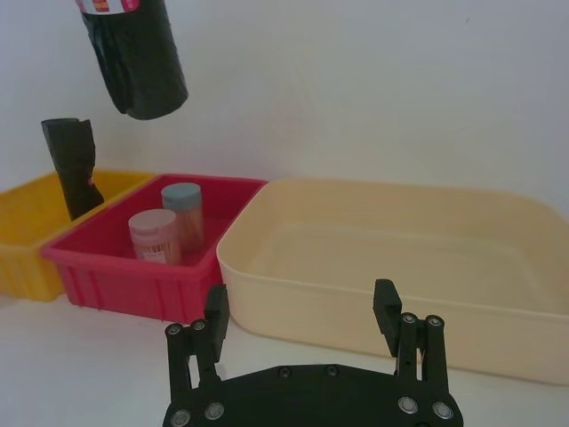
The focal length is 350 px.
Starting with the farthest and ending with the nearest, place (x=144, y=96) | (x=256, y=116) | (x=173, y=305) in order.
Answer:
(x=256, y=116) > (x=173, y=305) > (x=144, y=96)

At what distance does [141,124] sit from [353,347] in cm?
45.1

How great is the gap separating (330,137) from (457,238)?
219mm

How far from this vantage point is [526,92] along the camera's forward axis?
0.401 m

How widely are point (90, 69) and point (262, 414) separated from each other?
58.7cm

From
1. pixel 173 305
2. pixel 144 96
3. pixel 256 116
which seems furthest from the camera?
pixel 256 116

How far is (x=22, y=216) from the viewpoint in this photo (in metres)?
0.481

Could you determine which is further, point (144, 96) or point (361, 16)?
point (361, 16)

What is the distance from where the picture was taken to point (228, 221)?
0.535 meters

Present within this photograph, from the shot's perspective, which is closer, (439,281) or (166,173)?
(439,281)

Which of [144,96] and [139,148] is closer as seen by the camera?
[144,96]

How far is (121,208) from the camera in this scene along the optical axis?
44.3cm

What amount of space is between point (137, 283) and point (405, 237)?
0.350m

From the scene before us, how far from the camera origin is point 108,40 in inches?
8.01

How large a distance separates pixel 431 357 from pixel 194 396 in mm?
85

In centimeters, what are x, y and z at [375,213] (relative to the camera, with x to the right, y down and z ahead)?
(12.7, 0.0, 49.6)

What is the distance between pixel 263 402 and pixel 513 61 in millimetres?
449

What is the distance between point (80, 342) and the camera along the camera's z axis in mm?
342

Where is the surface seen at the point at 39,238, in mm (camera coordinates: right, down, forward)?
(-354, 36, 496)

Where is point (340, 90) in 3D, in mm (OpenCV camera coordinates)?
(70, -159, 448)

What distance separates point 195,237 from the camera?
452 millimetres

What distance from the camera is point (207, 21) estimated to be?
450 millimetres

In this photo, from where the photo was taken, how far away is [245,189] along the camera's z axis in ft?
1.701
